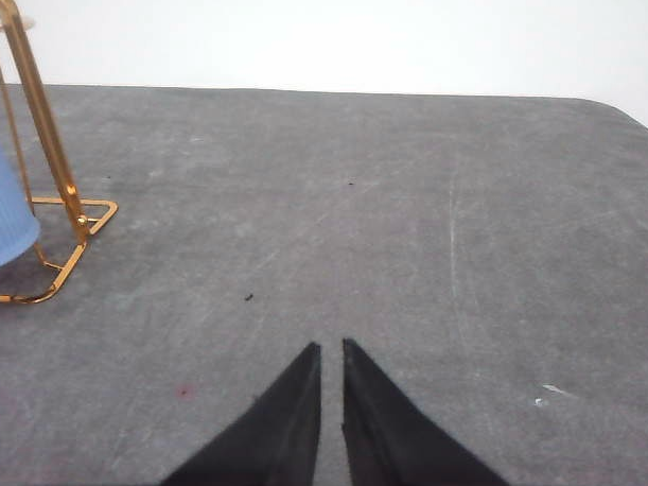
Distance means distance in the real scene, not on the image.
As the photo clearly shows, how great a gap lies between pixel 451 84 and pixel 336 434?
561 millimetres

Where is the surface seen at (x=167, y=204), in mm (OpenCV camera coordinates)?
(-133, -33, 411)

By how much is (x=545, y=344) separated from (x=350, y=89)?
19.34 inches

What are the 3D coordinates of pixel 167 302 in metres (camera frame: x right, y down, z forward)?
(-0.100, 0.038, 0.307)

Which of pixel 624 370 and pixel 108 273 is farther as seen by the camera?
pixel 108 273

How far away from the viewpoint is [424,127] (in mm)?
580

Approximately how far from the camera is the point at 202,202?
416 mm

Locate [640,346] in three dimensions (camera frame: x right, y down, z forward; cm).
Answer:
(18.8, 6.1, 28.3)

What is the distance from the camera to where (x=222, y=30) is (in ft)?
2.102

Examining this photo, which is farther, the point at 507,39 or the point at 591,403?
the point at 507,39

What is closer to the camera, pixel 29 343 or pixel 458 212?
pixel 29 343

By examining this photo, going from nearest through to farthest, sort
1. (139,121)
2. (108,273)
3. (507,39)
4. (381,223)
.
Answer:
(108,273)
(381,223)
(139,121)
(507,39)

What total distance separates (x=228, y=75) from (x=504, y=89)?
0.385 meters

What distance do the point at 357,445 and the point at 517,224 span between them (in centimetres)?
34.3

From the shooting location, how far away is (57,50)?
2.184 ft

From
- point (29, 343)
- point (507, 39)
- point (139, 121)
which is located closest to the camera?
point (29, 343)

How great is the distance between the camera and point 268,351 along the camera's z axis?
274 millimetres

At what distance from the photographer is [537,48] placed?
0.632 m

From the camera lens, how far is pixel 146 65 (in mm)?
671

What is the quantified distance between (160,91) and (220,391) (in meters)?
0.537

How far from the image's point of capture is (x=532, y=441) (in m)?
0.230

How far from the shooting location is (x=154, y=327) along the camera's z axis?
288 mm

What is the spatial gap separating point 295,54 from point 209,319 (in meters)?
0.472
